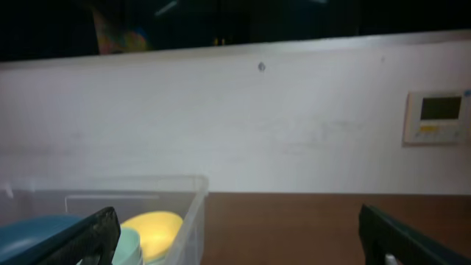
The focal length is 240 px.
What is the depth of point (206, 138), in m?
0.64
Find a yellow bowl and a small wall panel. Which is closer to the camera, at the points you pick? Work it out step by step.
Yellow bowl: pixel (151, 232), depth ≈ 41.8 cm
Small wall panel: pixel (436, 116), depth ≈ 55.3 cm
Comparison: 41.8 < 55.3
Closer: yellow bowl
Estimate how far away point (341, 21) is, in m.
0.56
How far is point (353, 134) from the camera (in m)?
0.59
